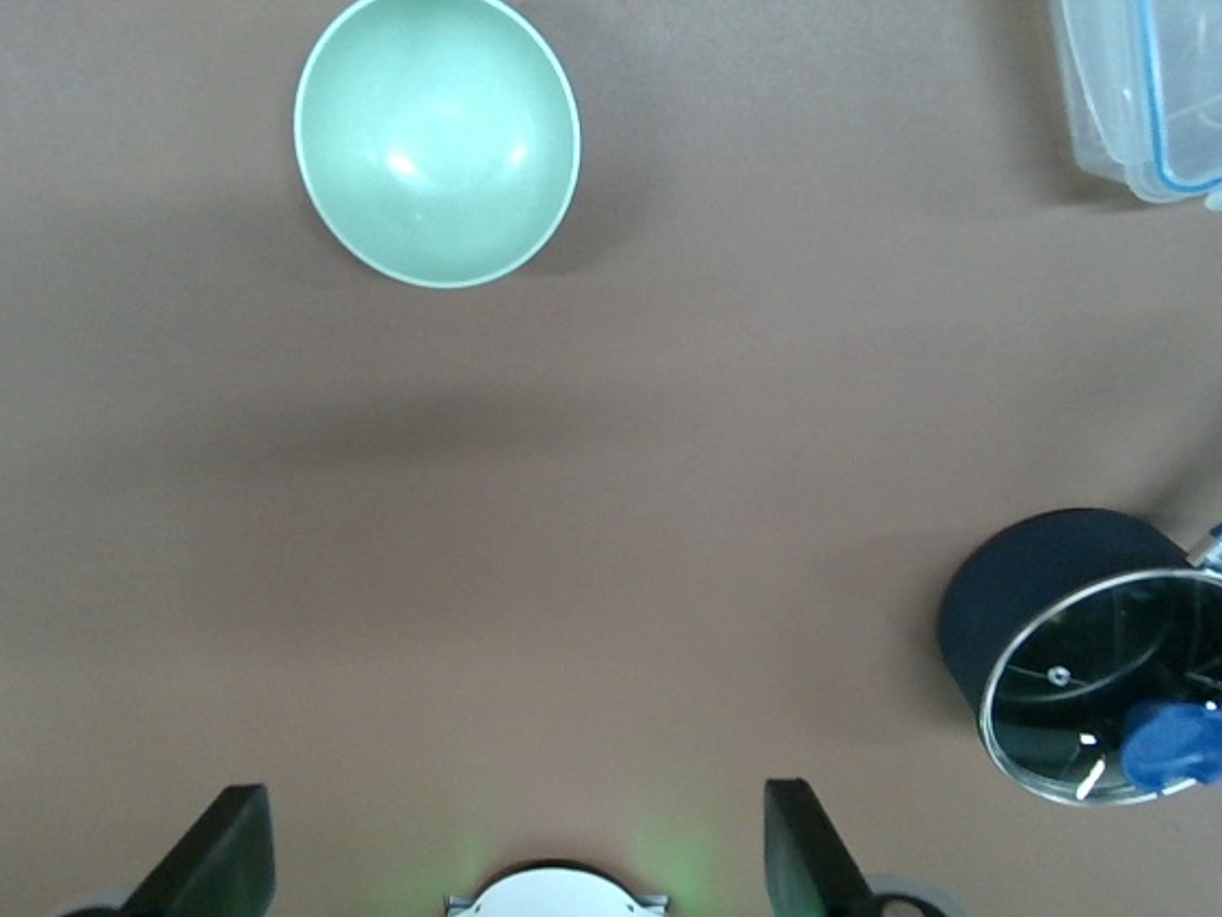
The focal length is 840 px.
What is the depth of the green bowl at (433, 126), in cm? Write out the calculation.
Actual size ~ 13.6 cm
Edges: (295, 134), (578, 134)
Size in the image = 578 - 295 = 283 px
Distance from the camera = focal length * actual size / size in the image = 840 * 13.6 / 283 = 40.4 cm
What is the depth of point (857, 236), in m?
0.457
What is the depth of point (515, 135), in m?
0.429
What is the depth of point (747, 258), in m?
0.464
